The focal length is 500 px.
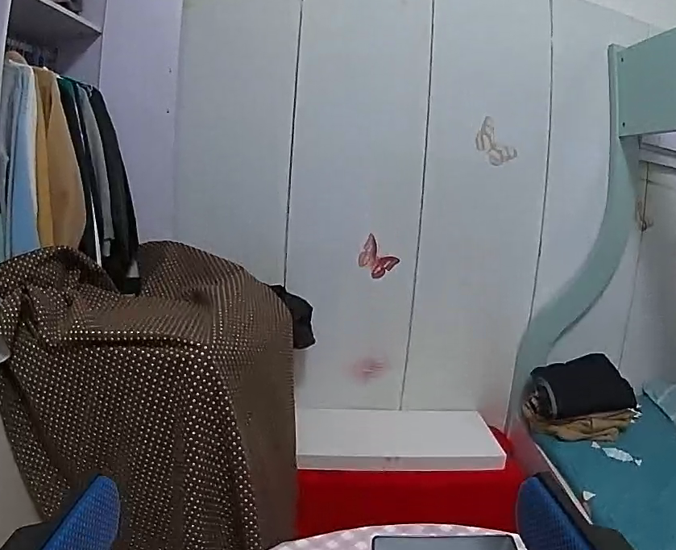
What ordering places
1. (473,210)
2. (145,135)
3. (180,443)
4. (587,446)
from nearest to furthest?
(180,443), (587,446), (145,135), (473,210)

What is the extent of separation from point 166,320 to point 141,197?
660mm

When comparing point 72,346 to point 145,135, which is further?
point 145,135

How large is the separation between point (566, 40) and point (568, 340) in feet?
3.270

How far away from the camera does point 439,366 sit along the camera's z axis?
1548mm

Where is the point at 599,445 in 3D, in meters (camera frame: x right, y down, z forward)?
(0.761, 0.467, 1.225)

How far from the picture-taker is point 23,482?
0.791 meters

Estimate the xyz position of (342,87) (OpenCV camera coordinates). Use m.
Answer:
(0.015, -0.560, 1.405)

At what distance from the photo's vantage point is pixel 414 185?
1457mm

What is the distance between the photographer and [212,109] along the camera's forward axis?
1.401 metres

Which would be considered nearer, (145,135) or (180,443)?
(180,443)

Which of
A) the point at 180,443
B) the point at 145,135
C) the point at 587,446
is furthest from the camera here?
the point at 145,135

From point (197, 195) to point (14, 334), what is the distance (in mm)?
779

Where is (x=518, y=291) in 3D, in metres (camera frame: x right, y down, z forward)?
(0.574, 0.042, 1.507)

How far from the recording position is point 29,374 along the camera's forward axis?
0.760 metres

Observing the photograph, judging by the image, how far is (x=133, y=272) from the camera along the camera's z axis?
4.437ft

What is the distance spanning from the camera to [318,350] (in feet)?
5.037

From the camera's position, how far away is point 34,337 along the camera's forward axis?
0.771 meters

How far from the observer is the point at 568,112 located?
1.410 m

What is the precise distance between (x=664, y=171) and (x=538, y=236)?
564mm

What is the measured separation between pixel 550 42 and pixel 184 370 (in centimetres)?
144.6

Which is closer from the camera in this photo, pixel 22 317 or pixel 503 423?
pixel 22 317

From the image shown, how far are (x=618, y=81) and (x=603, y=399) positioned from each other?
1.014m
